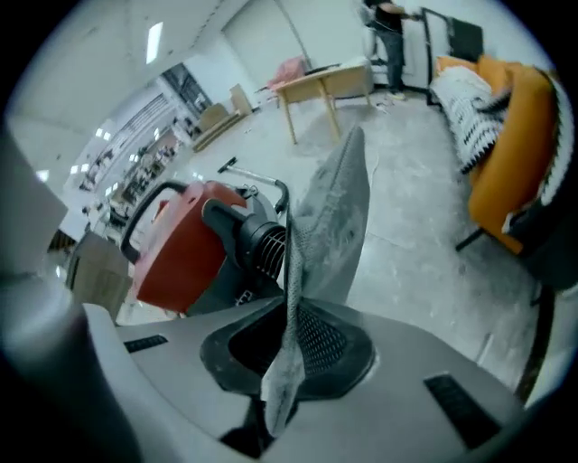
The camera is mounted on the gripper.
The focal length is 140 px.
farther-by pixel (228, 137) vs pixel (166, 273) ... 232.3 cm
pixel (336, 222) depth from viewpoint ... 10.9 cm
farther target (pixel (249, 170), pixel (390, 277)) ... pixel (249, 170)
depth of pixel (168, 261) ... 10.6 cm
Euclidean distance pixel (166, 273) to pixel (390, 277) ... 53.9 cm
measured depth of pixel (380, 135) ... 71.7 cm
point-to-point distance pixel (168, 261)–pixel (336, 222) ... 16.0 cm
